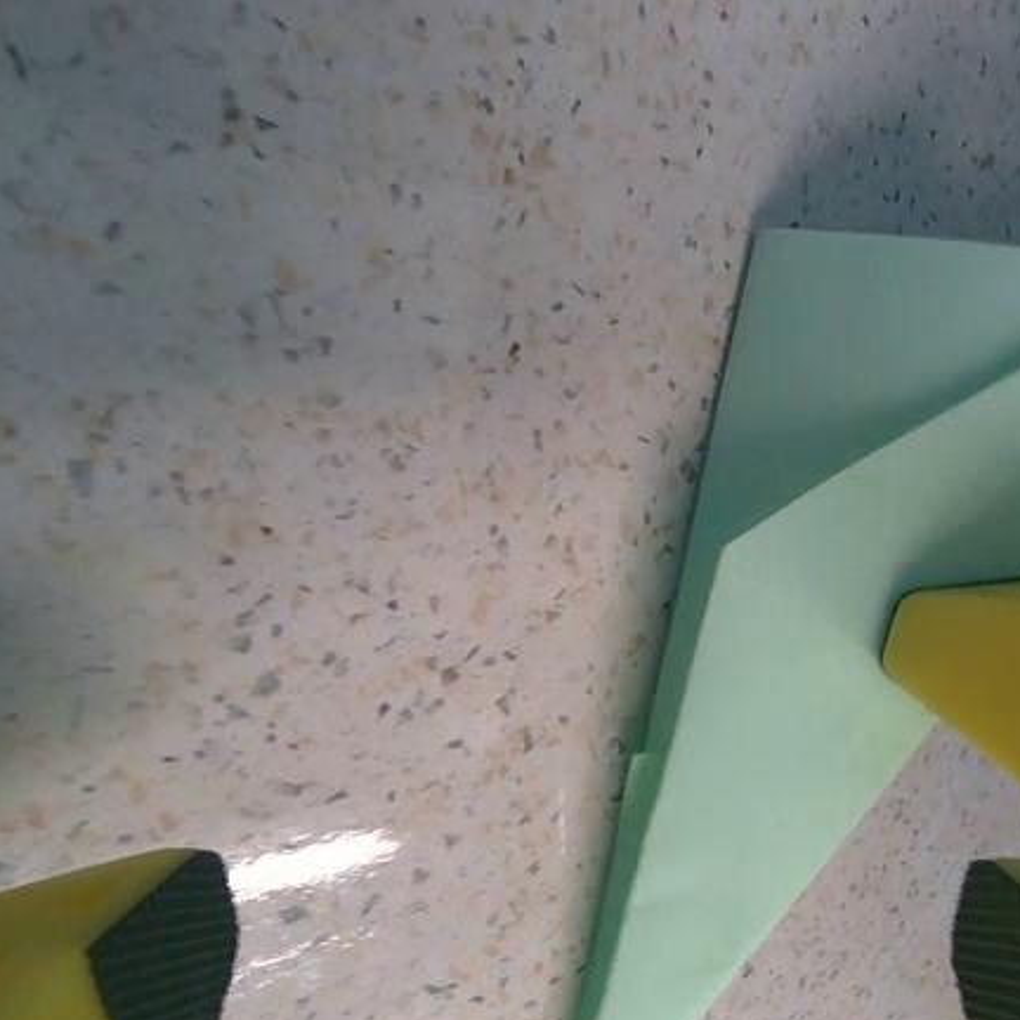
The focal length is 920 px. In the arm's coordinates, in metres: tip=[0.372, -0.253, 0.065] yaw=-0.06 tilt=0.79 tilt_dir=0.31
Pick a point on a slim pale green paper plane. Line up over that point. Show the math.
Slim pale green paper plane: pixel (936, 407)
Spot straight below the gripper: (341, 741)
Gap right in the image ≈ 0.097 m
Gap up in the image ≈ 0.045 m
Image right, in the arm's axes = (cos(yaw), sin(yaw)) = (cos(-0.06), sin(-0.06)) = (0.998, -0.060)
Image up, in the arm's axes = (-sin(yaw), cos(yaw)) = (0.060, 0.998)
Move = gap right · image right + gap up · image up = 0.097 · (0.998, -0.060) + 0.045 · (0.060, 0.998) = (0.100, 0.039) m
Goal = tip + move = (0.372, -0.253) + (0.100, 0.039) = (0.472, -0.214) m
Length of the move = √(0.100² + 0.039²) = 0.107 m
Already lined up (within 0.02 m)? 0.107 ≥ 0.02, so no
